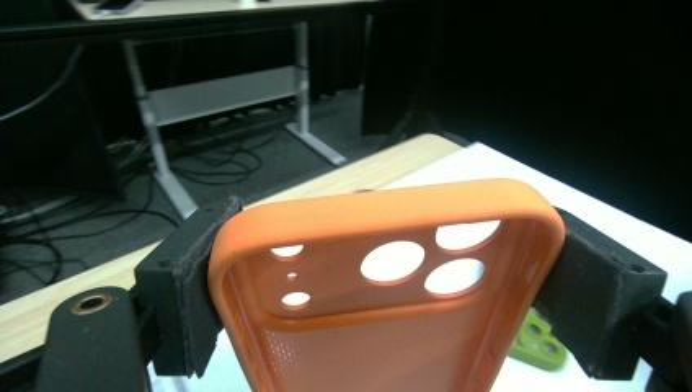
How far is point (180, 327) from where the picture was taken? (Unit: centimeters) 6.9 cm
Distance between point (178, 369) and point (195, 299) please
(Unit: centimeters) 1.5 cm
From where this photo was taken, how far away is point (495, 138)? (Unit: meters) 1.283 m
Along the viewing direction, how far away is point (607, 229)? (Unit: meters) 0.444 m
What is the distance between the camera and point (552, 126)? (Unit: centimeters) 106.1 cm
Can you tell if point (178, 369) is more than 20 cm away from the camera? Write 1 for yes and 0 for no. 0
